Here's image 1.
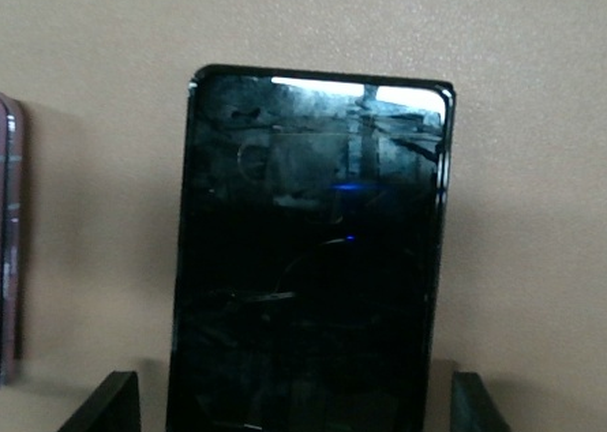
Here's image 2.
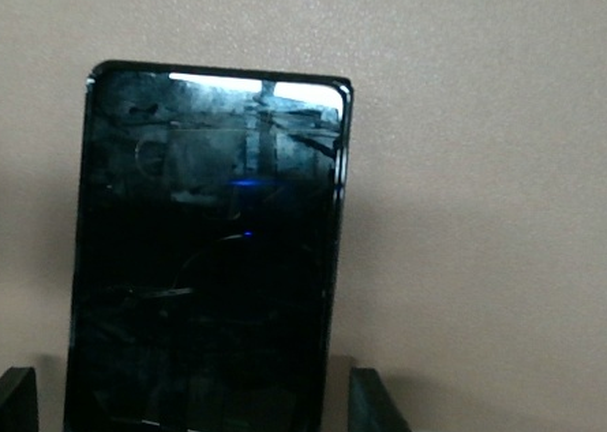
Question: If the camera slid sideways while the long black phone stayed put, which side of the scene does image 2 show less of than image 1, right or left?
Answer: left

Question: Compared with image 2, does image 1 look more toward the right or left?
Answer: left

